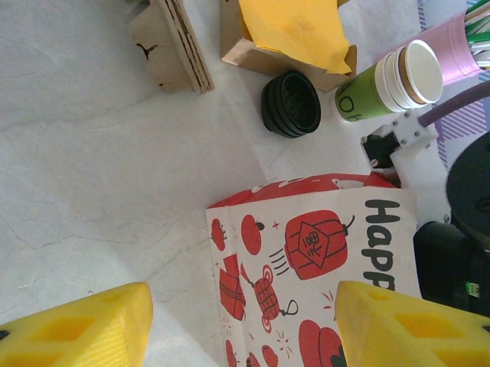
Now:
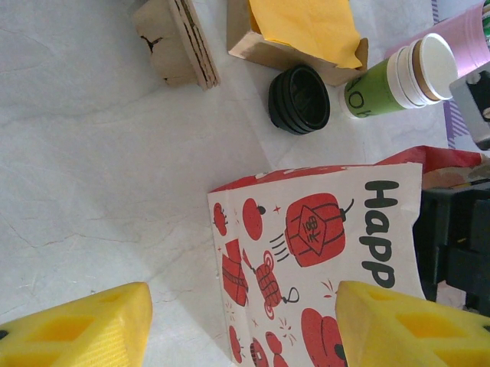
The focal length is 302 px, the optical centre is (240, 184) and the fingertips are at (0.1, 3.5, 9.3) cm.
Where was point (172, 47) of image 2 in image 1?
[167, 53]
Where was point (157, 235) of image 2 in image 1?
[153, 236]
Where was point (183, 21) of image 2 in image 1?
[177, 29]
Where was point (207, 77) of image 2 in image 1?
[200, 83]
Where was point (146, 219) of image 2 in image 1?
[142, 221]
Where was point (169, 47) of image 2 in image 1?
[164, 53]
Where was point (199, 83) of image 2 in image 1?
[193, 89]
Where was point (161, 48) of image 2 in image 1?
[156, 55]
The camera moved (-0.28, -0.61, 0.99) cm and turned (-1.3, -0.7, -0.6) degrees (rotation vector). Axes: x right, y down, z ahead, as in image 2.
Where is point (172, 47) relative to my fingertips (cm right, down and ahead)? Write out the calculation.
Match in image 1: (167, 53)
Lens distortion: small
With the camera's turn undone = (167, 53) rotated by (1.3, 0.7, 0.6) degrees = (172, 44)
Shift in y = 44 - 47 = -3 px, too small to triangulate
Estimated depth ≈ 28.0 cm
Right of the camera ≈ -6.4 cm
Down from the camera ≈ -12.9 cm
Offset = (right, down, depth) - fingertips = (-6.4, -12.9, 28.0) - (0.1, 3.5, 9.3) = (-6.5, -16.4, 18.7) cm
Between the fingers? no
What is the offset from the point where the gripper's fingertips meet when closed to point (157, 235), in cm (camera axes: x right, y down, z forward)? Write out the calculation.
Match in image 1: (153, 236)
Lens distortion: small
With the camera's turn undone = (153, 236) rotated by (1.3, 0.7, 0.6) degrees = (157, 228)
Shift in y = 228 - 235 = -7 px, too small to triangulate
Estimated depth ≈ 33.0 cm
Right of the camera = (x - centre x) × depth / focal length = (157 - 240) × 33.0 / 302 = -9.1 cm
Down from the camera = (y - centre y) × depth / focal length = (235 - 184) × 33.0 / 302 = 5.6 cm
Offset = (right, down, depth) - fingertips = (-9.1, 5.6, 33.0) - (0.1, 3.5, 9.3) = (-9.2, 2.1, 23.7) cm
Between the fingers? no
